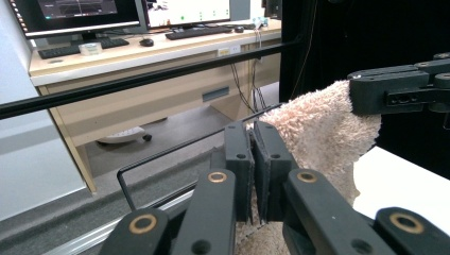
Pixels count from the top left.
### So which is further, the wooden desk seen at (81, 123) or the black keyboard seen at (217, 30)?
black keyboard

